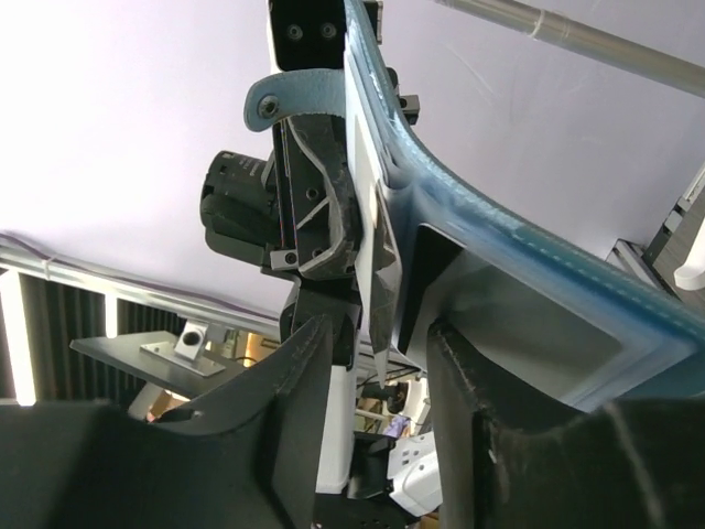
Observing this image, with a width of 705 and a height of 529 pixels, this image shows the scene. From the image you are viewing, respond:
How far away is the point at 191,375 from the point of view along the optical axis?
28.68 inches

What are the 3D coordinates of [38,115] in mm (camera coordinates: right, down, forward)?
(-417, -199, 662)

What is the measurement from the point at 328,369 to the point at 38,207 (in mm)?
769

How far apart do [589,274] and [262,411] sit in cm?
7.0

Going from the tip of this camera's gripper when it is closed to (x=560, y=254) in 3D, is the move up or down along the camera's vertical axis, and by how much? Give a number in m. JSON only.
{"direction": "up", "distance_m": 0.022}

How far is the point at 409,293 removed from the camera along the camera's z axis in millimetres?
137

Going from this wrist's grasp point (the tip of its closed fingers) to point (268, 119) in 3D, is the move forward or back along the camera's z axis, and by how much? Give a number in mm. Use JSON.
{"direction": "forward", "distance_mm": 84}

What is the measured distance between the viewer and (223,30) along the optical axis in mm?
571

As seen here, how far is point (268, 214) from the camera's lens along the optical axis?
32.8 cm

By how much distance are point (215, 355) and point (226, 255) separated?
1.617ft

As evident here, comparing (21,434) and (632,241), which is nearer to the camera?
(21,434)

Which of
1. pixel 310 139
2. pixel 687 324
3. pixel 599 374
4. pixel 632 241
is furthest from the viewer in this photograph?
pixel 632 241

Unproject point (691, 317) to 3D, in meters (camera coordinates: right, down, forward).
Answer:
(0.070, 0.011, 0.092)

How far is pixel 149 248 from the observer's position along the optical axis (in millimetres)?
750

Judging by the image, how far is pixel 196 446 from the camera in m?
0.04

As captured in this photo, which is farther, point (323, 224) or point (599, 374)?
point (323, 224)

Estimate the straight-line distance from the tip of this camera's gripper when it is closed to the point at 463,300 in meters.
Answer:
0.03

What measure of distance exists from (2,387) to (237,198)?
3272mm

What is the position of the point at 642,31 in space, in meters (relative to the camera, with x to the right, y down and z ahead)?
(0.332, -0.267, 0.520)

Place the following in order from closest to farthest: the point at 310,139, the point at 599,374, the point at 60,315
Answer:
the point at 599,374 < the point at 310,139 < the point at 60,315

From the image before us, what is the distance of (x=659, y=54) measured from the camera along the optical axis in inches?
15.77

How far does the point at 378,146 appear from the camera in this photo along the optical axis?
4.69 inches

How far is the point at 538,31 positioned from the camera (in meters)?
0.40

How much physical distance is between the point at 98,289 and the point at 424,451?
0.59 metres

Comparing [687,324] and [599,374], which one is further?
[599,374]

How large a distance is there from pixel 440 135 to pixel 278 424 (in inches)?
22.92

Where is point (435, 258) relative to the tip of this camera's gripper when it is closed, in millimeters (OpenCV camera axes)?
(14, -21, -27)
